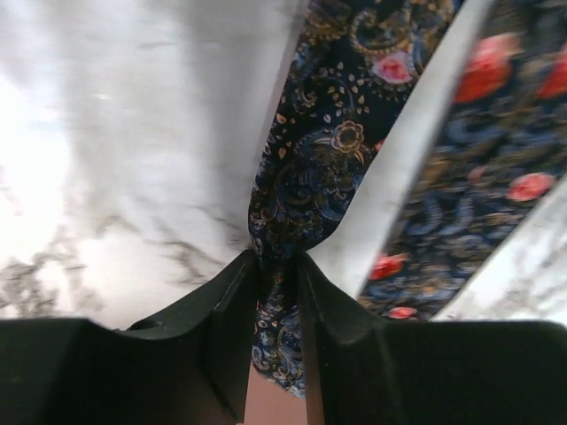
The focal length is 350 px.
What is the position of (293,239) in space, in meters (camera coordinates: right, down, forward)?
(0.003, 0.008, 0.127)

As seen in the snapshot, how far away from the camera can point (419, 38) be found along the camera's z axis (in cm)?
8.6

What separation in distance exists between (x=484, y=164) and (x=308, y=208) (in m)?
0.060

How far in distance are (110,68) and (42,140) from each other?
0.038m

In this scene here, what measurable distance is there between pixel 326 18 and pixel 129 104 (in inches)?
2.36

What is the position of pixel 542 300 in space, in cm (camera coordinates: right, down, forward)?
(13.0, 4.2, 17.3)

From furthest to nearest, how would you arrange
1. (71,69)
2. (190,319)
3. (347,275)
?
(347,275), (71,69), (190,319)

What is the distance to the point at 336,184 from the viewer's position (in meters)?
0.115

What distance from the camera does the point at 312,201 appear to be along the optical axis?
0.118m

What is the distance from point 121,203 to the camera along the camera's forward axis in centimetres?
12.9

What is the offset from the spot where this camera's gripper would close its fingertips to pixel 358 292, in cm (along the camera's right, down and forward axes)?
(4.2, 1.8, 2.1)

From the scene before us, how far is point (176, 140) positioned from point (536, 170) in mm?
119

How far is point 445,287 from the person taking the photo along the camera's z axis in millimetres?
165

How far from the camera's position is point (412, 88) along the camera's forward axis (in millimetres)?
95

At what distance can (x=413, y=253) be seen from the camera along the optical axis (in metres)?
0.148

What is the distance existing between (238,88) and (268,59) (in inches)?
0.47

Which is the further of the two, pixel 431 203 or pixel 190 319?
pixel 431 203

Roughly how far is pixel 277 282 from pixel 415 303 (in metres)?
0.082

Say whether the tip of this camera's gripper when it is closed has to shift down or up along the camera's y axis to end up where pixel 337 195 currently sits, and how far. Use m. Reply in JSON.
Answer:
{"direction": "up", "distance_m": 0.026}

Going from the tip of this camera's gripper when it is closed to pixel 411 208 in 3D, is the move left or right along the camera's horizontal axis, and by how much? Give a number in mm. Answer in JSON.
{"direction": "right", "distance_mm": 53}

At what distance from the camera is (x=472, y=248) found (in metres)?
0.145

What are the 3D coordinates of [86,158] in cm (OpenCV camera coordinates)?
(-6.7, -2.0, 11.5)

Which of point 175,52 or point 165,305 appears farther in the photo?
point 165,305

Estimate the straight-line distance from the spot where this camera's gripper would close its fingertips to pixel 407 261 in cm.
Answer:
6.0

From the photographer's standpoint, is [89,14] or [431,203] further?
[431,203]

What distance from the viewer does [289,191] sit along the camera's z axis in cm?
11.6

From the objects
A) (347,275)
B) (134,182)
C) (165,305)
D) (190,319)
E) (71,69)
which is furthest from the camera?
(165,305)
